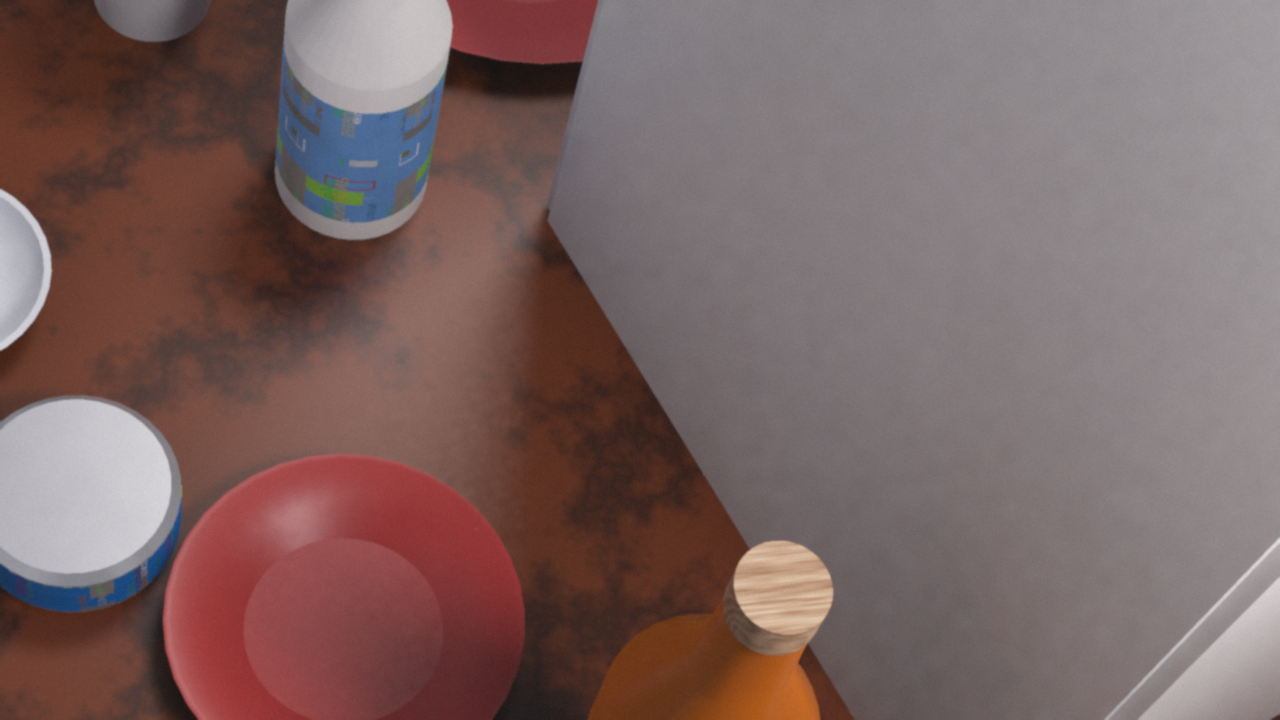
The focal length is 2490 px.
In this picture, how far from the camera is point [853, 606] in cm? Round it.
Estimated at 100 cm.
Find the depth of the plate @ [343, 599]. Report lengths in cm. Round it.
I'd estimate 103 cm.
depth from camera for the can @ [84, 503]
Report lengths in cm. Round it.
Its depth is about 100 cm.
